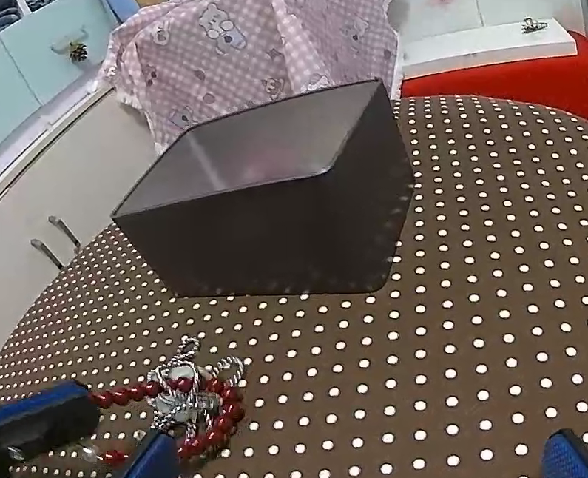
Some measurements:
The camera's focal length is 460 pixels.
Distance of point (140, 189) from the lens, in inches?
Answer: 10.2 inches or so.
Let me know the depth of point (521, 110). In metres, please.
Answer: Maybe 0.272 metres.
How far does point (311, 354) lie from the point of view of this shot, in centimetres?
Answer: Close to 19.9 centimetres.
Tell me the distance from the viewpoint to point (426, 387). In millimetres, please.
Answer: It's 160 millimetres away.
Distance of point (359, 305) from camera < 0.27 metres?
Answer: Yep.
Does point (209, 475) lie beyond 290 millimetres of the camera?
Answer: Nope.
